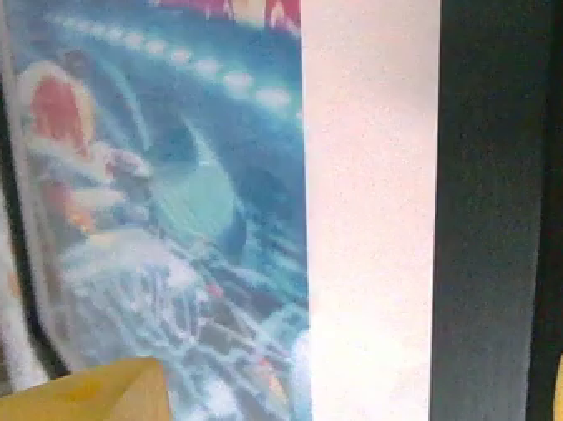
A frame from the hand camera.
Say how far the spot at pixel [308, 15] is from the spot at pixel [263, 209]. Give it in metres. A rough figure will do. Around 0.06 m.
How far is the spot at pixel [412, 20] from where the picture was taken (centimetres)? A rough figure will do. The spot at pixel [412, 20] sits about 11 cm away.
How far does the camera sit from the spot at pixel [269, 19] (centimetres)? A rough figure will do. 15 cm or so.
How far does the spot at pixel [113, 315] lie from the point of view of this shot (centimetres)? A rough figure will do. Roughly 32 cm.
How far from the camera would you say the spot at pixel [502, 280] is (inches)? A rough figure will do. It's 4 in away.
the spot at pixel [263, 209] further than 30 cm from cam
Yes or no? no
